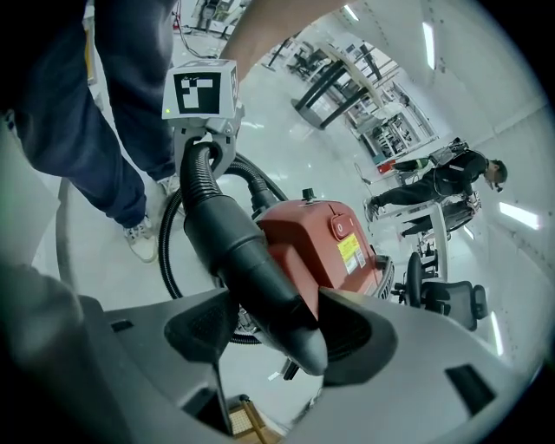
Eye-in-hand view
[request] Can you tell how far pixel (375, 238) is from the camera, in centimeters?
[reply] 133.6 cm
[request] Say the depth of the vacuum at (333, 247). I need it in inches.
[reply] 6.3 in
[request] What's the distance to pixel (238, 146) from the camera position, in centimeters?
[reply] 67.2 cm
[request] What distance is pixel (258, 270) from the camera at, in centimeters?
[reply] 8.7 cm
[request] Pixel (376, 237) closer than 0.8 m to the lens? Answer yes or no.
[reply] no
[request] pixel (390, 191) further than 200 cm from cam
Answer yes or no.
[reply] no
